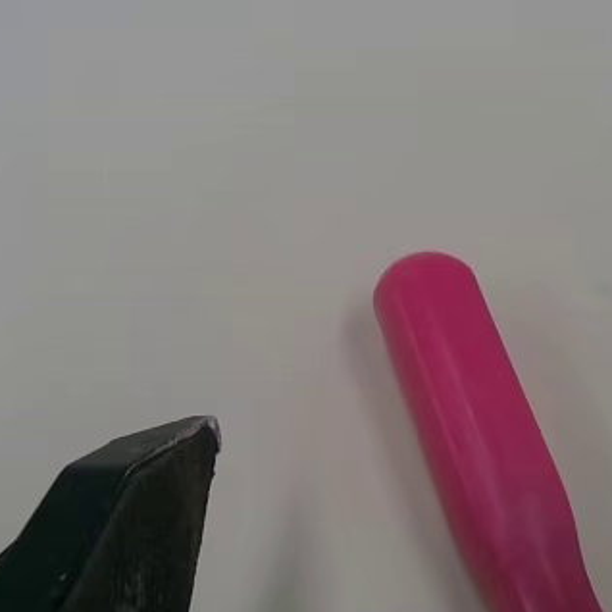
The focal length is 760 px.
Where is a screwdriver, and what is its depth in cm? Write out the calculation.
Pixel: (495, 466)
Edge pixels: (468, 565), (574, 525)
Size in the image = √((574 − 468)² + (565 − 525)²) = 113 px
True size ≈ 2.0 cm
Distance = focal length × true size ÷ size in the image = 760 × 2.0 ÷ 113 = 13.5 cm
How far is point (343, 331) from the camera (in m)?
0.17
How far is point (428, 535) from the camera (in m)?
0.15
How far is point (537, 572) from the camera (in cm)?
12.9
